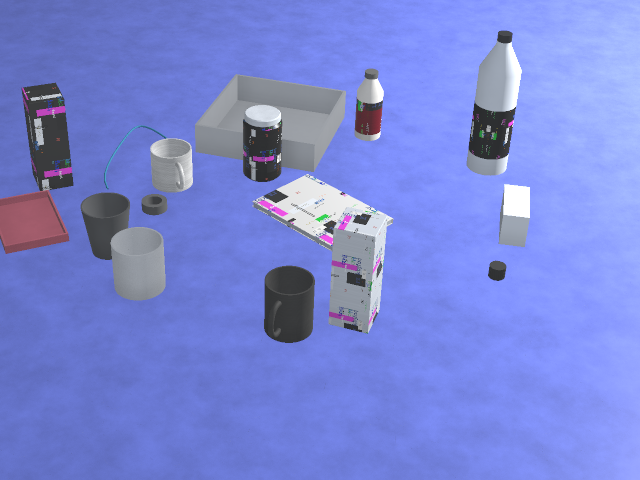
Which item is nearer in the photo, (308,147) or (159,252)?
(159,252)

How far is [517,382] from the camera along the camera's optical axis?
1726 mm

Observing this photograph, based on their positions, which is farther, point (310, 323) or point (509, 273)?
point (509, 273)

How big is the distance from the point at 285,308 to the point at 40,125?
0.689 meters

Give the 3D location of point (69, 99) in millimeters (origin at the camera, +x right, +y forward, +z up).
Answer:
(-598, 2511, 335)

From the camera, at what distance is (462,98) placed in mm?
2594

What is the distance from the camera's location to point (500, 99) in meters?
2.182

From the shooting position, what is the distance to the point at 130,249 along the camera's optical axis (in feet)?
6.267

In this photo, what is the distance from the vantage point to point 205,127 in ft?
7.481

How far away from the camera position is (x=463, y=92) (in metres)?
2.622

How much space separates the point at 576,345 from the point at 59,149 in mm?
1082

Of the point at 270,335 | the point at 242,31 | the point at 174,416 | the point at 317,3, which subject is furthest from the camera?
the point at 317,3

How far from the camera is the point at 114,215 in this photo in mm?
1994

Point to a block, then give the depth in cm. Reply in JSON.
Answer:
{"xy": [514, 215], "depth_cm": 202.4}

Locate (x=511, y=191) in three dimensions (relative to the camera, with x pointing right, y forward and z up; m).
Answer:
(0.382, 2.099, 0.097)

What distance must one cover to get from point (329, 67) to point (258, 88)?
286mm

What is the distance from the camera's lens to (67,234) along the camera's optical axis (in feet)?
6.585

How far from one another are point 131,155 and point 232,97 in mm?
321

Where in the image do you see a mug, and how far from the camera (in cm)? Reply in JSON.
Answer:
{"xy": [138, 269], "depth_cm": 183.3}
